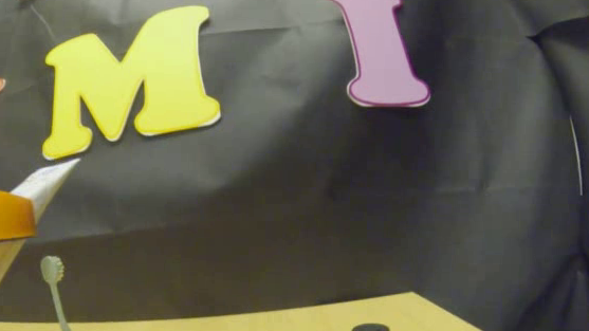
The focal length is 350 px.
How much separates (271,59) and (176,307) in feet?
1.712

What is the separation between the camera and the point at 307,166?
1.811 feet

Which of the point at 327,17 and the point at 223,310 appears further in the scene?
the point at 327,17

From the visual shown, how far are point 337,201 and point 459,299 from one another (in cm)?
31.8

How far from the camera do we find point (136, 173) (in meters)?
0.528

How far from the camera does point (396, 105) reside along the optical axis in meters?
0.571

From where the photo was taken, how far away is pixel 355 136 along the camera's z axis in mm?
564

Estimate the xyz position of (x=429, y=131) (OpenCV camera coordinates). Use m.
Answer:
(0.241, -0.081, 0.578)

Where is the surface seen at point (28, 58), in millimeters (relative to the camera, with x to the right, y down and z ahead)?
(-578, -343, 572)

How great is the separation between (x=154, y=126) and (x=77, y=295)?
37.8 cm

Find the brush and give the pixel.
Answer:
(63, 315)

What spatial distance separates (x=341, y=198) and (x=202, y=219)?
229 millimetres

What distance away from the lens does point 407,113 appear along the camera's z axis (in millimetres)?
576

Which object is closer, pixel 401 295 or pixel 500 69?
pixel 401 295

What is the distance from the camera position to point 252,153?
0.546 metres

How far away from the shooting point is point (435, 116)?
22.90 inches

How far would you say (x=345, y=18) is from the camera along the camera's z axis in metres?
0.579
